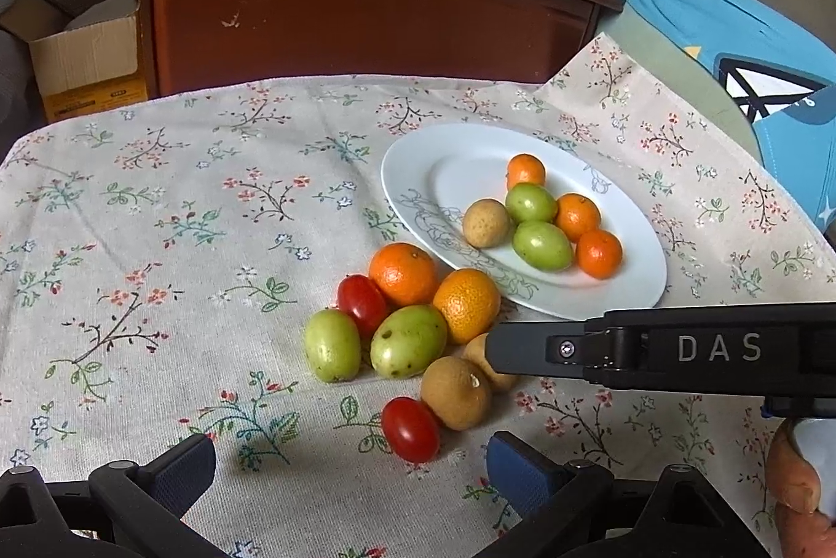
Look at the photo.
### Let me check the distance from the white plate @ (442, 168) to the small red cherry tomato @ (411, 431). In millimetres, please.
Straight line: 205 millimetres.

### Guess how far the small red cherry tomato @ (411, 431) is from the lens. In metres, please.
Roughly 0.167 metres from the viewpoint.

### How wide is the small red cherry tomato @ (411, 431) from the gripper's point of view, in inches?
I'd put it at 0.8 inches.

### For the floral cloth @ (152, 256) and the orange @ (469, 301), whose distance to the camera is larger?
The floral cloth is deeper.

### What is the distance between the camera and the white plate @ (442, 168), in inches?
Roughly 11.9 inches from the viewpoint.

